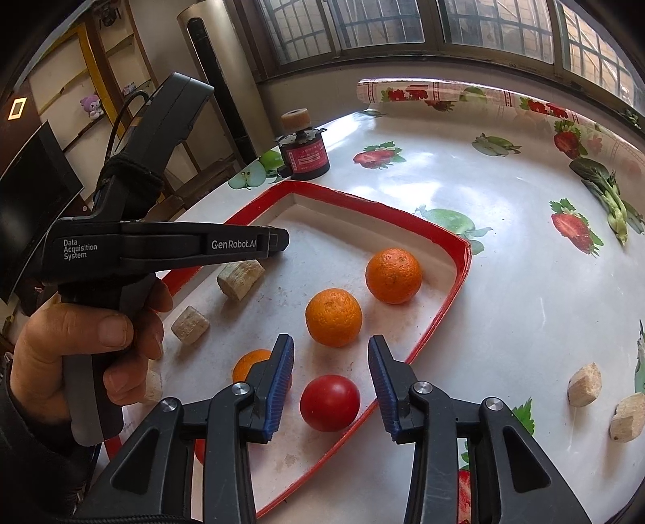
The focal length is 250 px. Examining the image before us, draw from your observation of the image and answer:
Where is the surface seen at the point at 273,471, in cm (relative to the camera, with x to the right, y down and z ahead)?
(-3.3, 11.4, 11.0)

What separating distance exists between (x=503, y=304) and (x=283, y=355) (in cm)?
14.8

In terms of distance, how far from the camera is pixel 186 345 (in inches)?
7.12

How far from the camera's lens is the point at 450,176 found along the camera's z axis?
0.246m

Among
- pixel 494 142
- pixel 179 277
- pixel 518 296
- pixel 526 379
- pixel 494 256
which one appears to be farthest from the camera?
pixel 494 142

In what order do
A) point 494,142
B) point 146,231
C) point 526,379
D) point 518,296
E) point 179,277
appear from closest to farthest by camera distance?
point 146,231 → point 526,379 → point 518,296 → point 179,277 → point 494,142

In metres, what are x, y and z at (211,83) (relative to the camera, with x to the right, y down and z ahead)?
(-0.824, -1.362, 1.189)

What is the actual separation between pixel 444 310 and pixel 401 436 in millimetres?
77

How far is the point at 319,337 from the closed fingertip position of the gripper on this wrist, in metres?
0.016

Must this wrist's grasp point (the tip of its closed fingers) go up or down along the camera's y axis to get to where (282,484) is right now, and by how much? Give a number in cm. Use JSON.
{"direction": "down", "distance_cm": 8.3}

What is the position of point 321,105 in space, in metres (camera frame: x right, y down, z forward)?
(-0.052, -1.165, 1.391)

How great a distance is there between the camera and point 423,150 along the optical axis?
0.977 feet

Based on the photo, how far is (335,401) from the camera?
0.103 metres

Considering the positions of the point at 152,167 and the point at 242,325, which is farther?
the point at 242,325

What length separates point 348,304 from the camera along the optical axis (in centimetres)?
14.1

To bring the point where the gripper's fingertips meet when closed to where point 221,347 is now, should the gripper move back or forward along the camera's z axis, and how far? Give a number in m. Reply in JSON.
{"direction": "forward", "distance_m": 0.044}

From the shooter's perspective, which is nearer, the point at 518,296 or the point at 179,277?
the point at 518,296

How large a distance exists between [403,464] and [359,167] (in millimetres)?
313

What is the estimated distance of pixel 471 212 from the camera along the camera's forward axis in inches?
8.03

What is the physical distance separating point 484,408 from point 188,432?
9.9cm

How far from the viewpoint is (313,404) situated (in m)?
0.104

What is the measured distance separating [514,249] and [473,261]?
0.046 meters

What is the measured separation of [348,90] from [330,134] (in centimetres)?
120.3

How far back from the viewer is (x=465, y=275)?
0.432 feet

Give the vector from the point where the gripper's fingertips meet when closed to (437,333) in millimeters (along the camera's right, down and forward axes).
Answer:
(68, -1, 16)

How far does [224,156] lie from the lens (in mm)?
1780

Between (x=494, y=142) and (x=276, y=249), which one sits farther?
(x=494, y=142)
